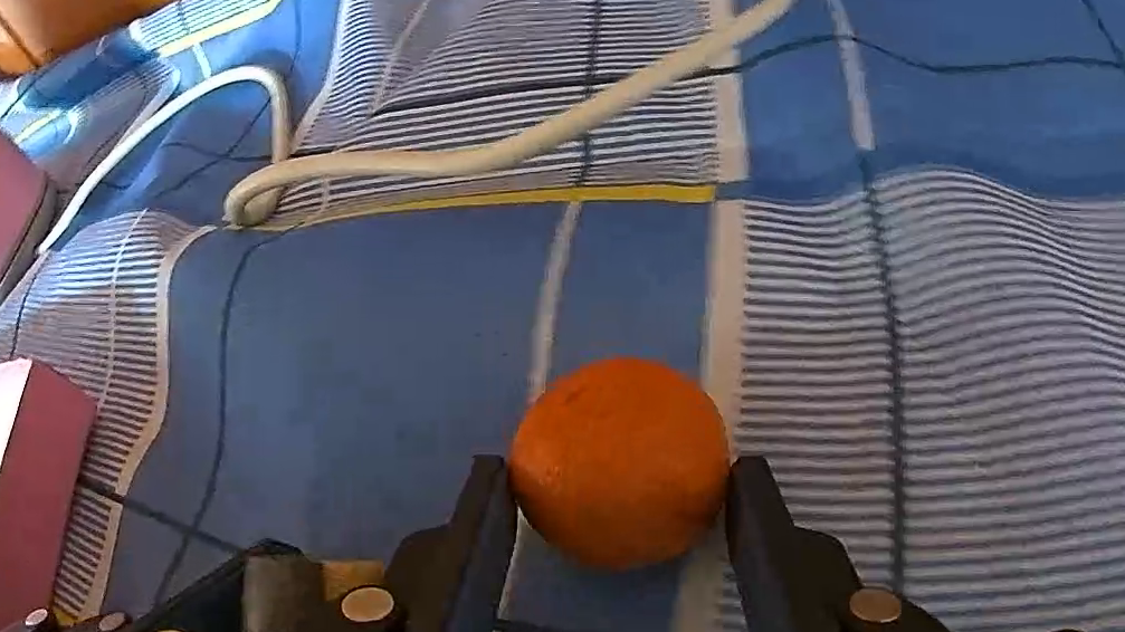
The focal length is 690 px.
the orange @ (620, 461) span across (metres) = 0.039
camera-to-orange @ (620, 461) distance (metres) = 0.109
